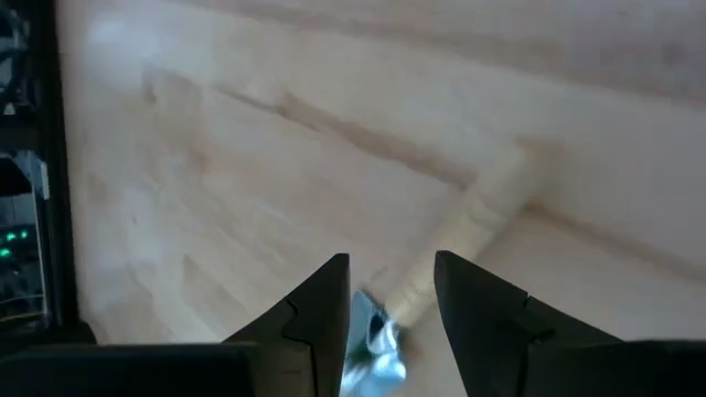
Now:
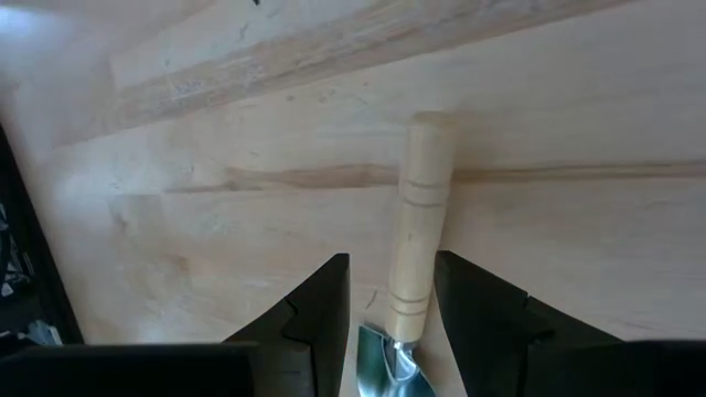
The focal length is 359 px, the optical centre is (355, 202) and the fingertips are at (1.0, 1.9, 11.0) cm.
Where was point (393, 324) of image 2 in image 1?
[394, 306]
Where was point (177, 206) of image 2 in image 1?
[217, 106]
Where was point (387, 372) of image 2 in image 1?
[367, 343]
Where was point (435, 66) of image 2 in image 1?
[552, 93]
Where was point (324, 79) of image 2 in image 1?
[431, 53]
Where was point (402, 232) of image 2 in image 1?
[447, 234]
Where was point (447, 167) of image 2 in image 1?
[522, 197]
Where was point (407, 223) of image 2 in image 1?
[458, 231]
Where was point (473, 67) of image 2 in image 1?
[591, 112]
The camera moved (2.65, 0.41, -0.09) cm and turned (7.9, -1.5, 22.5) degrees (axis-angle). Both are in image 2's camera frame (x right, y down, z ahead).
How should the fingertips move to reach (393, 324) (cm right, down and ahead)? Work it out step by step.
Match in image 1: (394, 306)
Lens distortion: small
Corrected for the turn = (394, 306) rotated by (-7.9, 1.5, -22.5) degrees = (454, 335)
Parallax in x = 454 - 393 = 61 px
Pixels from centre = 454 - 355 = 99 px
Depth = (focal length * move right - pixels from centre * move ahead) / parallax = (359 * 2.65 - 99 * (-0.09)) / 61 = (951.35 - (-8.91)) / 61 = 960.26 / 61 = 15.7 cm
Right of the camera = (x - centre x) * depth / focal length = (393 - 355) * 15.7 / 359 = 1.7 cm
Down from the camera = (y - centre y) * depth / focal length = (324 - 202) * 15.7 / 359 = 5.3 cm
From the fingertips = (right, down, depth) - fingertips = (1.7, 5.3, 15.7) - (1.0, 1.9, 11.0) = (0.7, 3.4, 4.7) cm
If I closed now, would that point be between the fingertips? no
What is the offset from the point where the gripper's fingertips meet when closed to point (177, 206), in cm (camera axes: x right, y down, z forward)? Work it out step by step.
Match in image 1: (217, 106)
Lens distortion: small
Corrected for the turn = (217, 106) rotated by (-7.9, 1.5, -22.5) degrees = (214, 213)
Parallax in x = 214 - 177 = 37 px
Pixels from centre = 214 - 355 = -141 px
Depth = (focal length * move right - pixels from centre * move ahead) / parallax = (359 * 2.65 - (-141) * (-0.09)) / 37 = (951.35 - 12.69) / 37 = 938.66 / 37 = 25.4 cm
Right of the camera ~ -12.8 cm
Down from the camera ~ 0.3 cm
From the fingertips = (right, down, depth) - fingertips = (-12.8, 0.3, 25.4) - (1.0, 1.9, 11.0) = (-13.8, -1.6, 14.4) cm
If I closed now, would that point be between the fingertips? no
